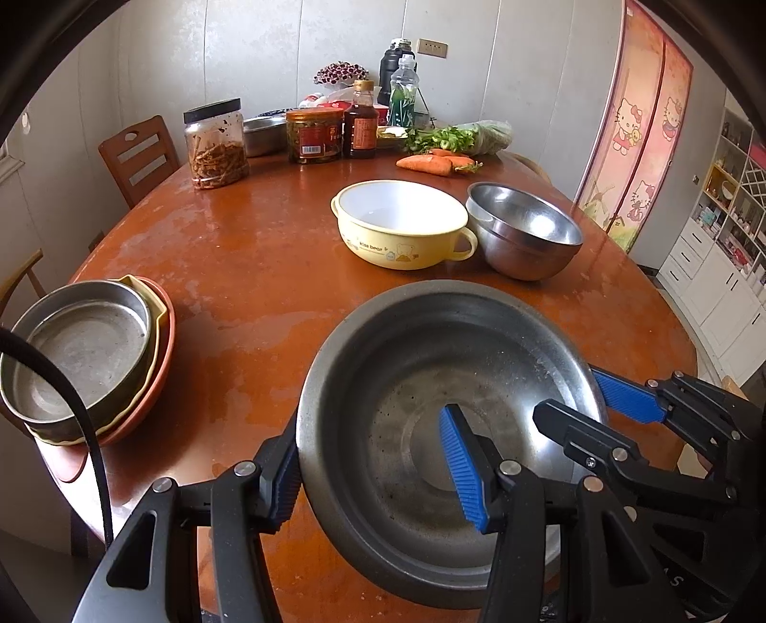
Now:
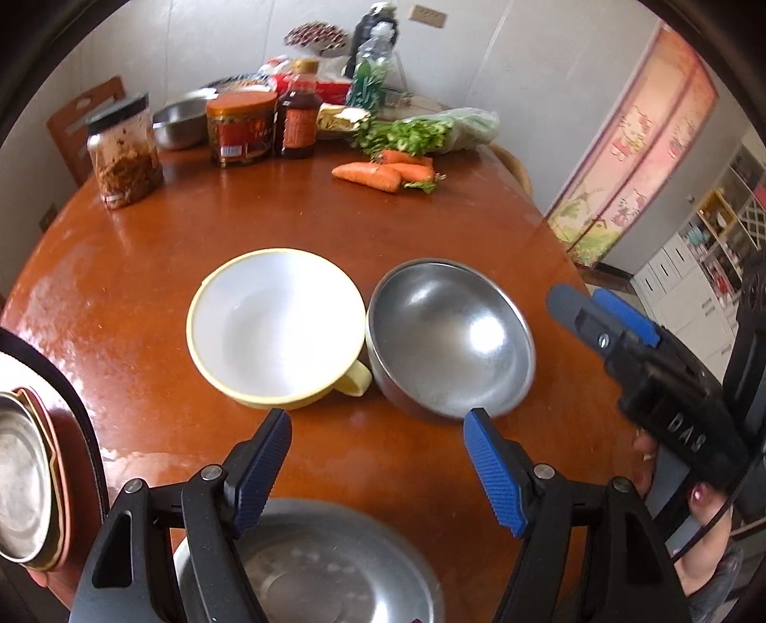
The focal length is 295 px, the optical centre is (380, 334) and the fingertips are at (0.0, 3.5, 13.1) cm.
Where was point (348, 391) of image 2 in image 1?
[457, 255]
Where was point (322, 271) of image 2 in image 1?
[424, 191]
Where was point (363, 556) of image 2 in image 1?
[505, 378]
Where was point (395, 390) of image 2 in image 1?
[508, 230]
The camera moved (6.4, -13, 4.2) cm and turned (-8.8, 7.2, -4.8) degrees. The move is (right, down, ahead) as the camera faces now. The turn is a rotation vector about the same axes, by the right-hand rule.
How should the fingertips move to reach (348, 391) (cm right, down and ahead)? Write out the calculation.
Match in image 1: (457, 255)
Lens distortion: small
With the camera's turn undone = (457, 255) rotated by (8.8, -7.2, 4.8) degrees = (430, 212)
Disparity in y = 212 - 391 = -179 px
Pixels from centre = 212 - 334 = -122 px
Depth = (focal length · move down - pixels from centre · move ahead) / disparity = (295 · (-13) - (-122) · 4.2) / (-179) = (-3835 - (-512.4)) / (-179) = -3322.6 / (-179) = 18.6 cm
Right of the camera = (x - centre x) · depth / focal length = (348 - 380) · 18.6 / 295 = -2.0 cm
Down from the camera = (y - centre y) · depth / focal length = (391 - 334) · 18.6 / 295 = 3.6 cm
From the fingertips = (right, down, depth) - fingertips = (-2.0, 3.6, 18.6) - (0.0, 3.5, 13.1) = (-2.0, 0.1, 5.5) cm
Between the fingers? no
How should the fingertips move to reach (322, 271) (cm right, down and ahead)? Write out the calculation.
Match in image 1: (424, 191)
Lens distortion: too large to triangulate
Depth by eye ≈ 20.0 cm
Right of the camera = (x - centre x) · depth / focal length = (322 - 380) · 20.0 / 295 = -3.9 cm
Down from the camera = (y - centre y) · depth / focal length = (271 - 334) · 20.0 / 295 = -4.3 cm
From the fingertips = (right, down, depth) - fingertips = (-3.9, -4.3, 20.0) - (0.0, 3.5, 13.1) = (-3.9, -7.8, 6.9) cm
Between the fingers? no
